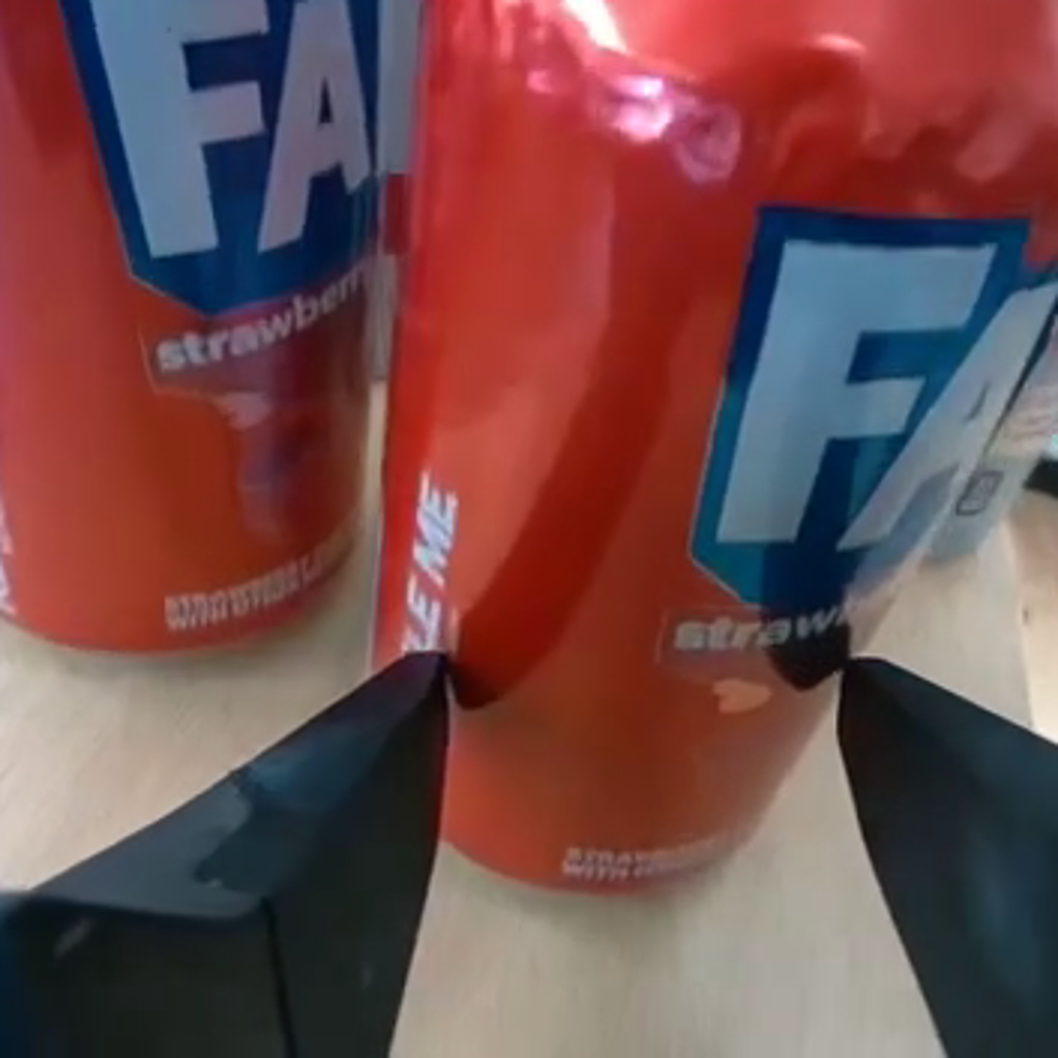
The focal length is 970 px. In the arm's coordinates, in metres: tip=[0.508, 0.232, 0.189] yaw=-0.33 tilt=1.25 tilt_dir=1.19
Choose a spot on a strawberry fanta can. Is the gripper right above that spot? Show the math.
Strawberry fanta can: pixel (756, 430)
Spot straight below the gripper: (586, 888)
Offset right in the image ≈ -0.002 m
Offset up in the image ≈ -0.012 m (as if seen from straight overhead; perspective puts the point's pixel above the landing spot)
Image right, in the arm's axes = (cos(yaw), sin(yaw)) = (cos(-0.33), sin(-0.33)) = (0.946, -0.324)
Image up, in the arm's axes = (-sin(yaw), cos(yaw)) = (0.324, 0.946)
Move = offset right × image right + offset up × image up = -0.002 × (0.946, -0.324) + (-0.012) × (0.324, 0.946) = (-0.006, -0.011) m
Target = tip + move = (0.508, 0.232) + (-0.006, -0.011) = (0.502, 0.221) m
Length of the move = √((-0.006)² + (-0.011)²) = 0.013 m
Lined up (within 0.02 m)? 0.013 < 0.02, so yes
